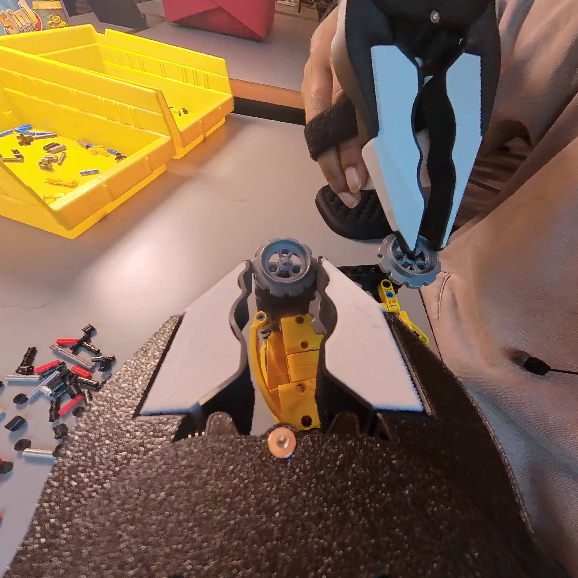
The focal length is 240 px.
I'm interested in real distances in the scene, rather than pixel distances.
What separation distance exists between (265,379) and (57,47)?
67.8cm

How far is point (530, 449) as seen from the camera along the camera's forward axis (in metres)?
0.191

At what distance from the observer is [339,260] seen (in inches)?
12.85

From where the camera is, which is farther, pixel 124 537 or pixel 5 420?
pixel 5 420

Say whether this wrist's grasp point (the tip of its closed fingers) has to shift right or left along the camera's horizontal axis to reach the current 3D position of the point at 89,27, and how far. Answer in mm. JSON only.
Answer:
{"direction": "left", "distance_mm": 380}

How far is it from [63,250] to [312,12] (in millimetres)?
2982

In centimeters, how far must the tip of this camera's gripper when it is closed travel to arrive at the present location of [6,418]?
23.9

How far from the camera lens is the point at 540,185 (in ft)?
0.731

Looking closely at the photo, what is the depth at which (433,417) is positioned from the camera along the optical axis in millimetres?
61

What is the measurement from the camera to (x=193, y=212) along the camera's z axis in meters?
0.346

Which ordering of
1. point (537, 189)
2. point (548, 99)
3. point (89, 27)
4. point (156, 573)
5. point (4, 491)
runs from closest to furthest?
point (156, 573), point (4, 491), point (537, 189), point (548, 99), point (89, 27)

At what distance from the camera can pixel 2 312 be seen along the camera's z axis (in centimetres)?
22.6

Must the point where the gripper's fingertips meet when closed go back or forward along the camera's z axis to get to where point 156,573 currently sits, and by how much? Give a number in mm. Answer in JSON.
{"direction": "back", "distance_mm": 116}

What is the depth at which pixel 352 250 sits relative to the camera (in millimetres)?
341

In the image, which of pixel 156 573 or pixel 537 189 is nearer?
pixel 156 573

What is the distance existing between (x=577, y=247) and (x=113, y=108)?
55.0cm

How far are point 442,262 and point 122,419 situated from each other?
0.388 metres

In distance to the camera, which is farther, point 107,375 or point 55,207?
point 55,207

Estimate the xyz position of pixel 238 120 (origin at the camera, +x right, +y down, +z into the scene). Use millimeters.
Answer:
(-113, -380, 548)

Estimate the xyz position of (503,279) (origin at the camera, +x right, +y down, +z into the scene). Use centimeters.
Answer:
(19.9, -0.9, 22.5)

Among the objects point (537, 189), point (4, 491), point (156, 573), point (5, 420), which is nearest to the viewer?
point (156, 573)

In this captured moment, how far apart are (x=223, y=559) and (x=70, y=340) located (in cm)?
25.5

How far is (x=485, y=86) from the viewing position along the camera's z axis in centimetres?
13.2

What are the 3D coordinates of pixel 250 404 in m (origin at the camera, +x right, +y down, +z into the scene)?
(-0.033, 0.098, 0.205)

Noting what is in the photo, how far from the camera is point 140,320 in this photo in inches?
9.45

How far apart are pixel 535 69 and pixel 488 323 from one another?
25.8cm

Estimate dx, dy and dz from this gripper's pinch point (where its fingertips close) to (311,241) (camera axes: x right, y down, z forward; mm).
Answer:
(31, -53, 190)
